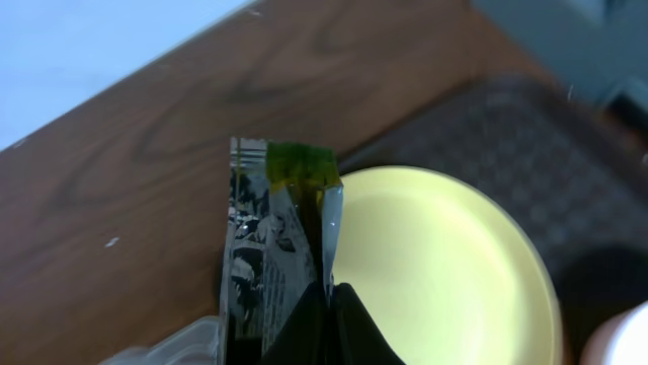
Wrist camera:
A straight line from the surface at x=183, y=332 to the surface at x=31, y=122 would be 28.1 centimetres long.
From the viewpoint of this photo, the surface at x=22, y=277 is 29.2 centimetres away.
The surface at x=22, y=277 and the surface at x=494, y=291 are 39.1 centimetres apart.
